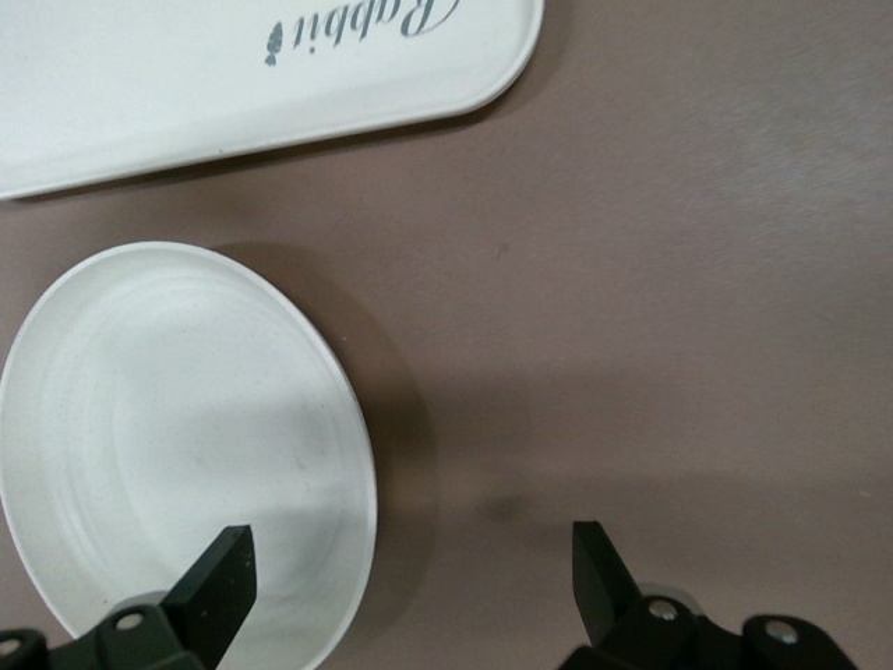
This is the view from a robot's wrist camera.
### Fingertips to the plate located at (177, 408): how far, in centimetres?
~13.9 centimetres

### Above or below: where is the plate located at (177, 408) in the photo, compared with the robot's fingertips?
above

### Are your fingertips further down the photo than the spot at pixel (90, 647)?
no

